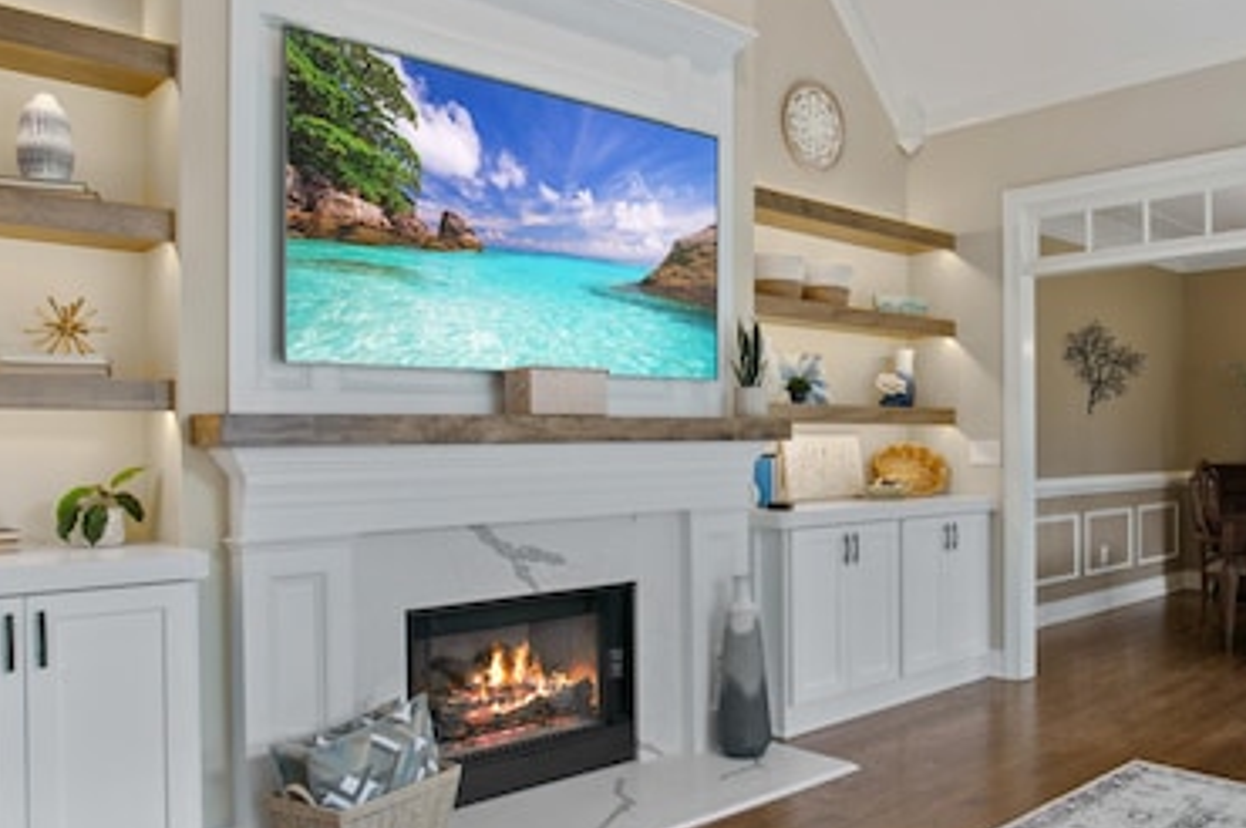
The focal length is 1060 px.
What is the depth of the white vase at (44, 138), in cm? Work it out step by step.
Edge pixels: (44, 91), (44, 184)
Actual size ≈ 24.7 cm
Size in pixels = 184 − 91 = 93 px
Depth = focal length × actual size / size in pixels = 1060 × 24.7 / 93 = 281.5 cm
